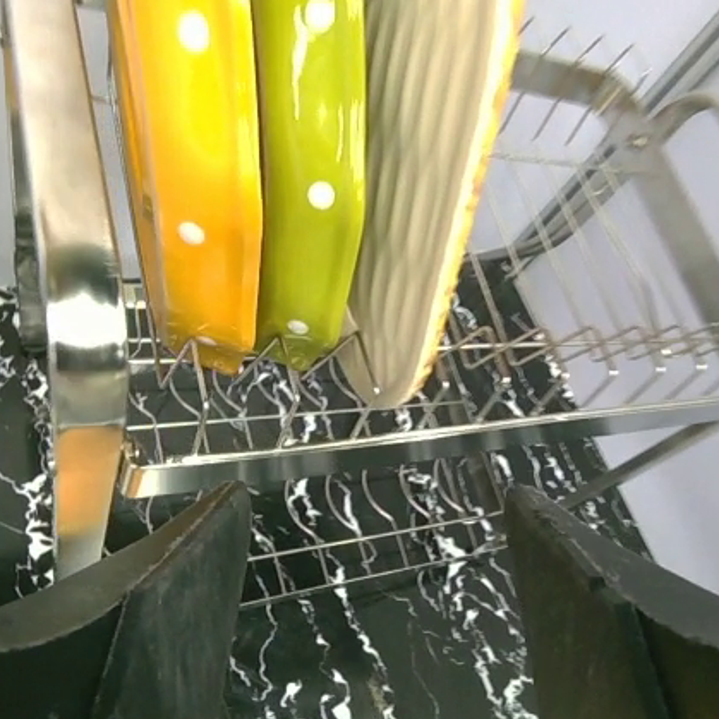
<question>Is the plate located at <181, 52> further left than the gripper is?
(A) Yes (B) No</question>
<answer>A</answer>
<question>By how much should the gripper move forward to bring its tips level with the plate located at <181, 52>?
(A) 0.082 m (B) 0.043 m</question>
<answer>A</answer>
